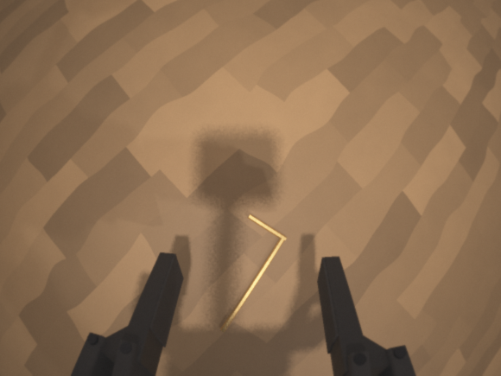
**Question:** How far off is the spot at (433, 50) from the hand's fingertips in centimeters?
**Answer:** about 25.7 cm

**Question:** Which is closer to the end-of-arm tool, the spot at (24, 215) or the hex key?
**Answer:** the hex key

**Question:** How far should the end effector advance along its axis to be level with the spot at (447, 73) in centimeters?
**Answer:** about 15.1 cm

**Question:** What left/right and up/down correction puts the spot at (447, 73) dead ahead of the jaws in centimeters?
**Answer:** right 18.5 cm / up 7.7 cm

